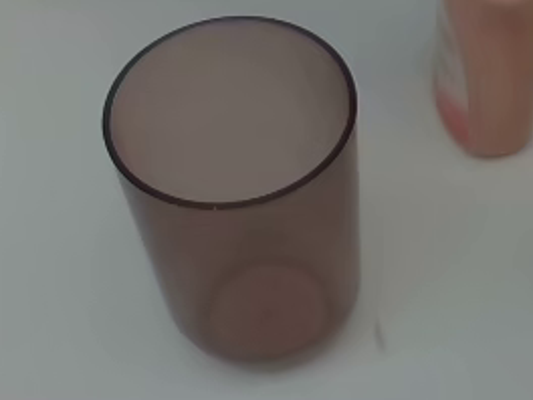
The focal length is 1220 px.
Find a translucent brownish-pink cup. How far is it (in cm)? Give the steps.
Location: (231, 114)
Endpoints: (228, 18), (234, 360)
Apparent span = sqrt((234 - 228)^2 + (360 - 18)^2) = 342 px
True span: about 11.2 cm
Distance from the camera = focal length * true span / apparent span = 1220 * 11.2 / 342 = 40.0 cm
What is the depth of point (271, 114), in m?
0.38
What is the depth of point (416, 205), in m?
0.45
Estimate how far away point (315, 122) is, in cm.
36.6
